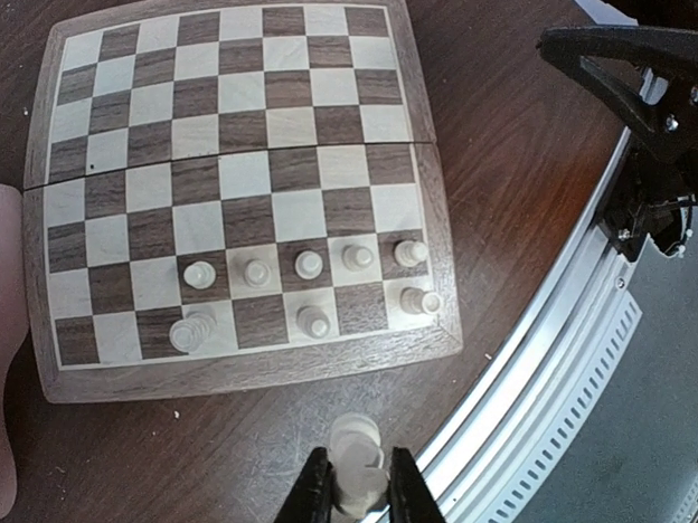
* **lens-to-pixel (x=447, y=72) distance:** 280 millimetres
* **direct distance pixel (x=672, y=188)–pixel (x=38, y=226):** 516 millimetres
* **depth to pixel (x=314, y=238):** 225 millimetres
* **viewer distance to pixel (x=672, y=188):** 261 millimetres
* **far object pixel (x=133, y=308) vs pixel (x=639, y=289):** pixel (x=639, y=289)
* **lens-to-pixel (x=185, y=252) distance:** 209 millimetres
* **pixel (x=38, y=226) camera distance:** 190 millimetres
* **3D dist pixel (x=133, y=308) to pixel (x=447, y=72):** 293 millimetres
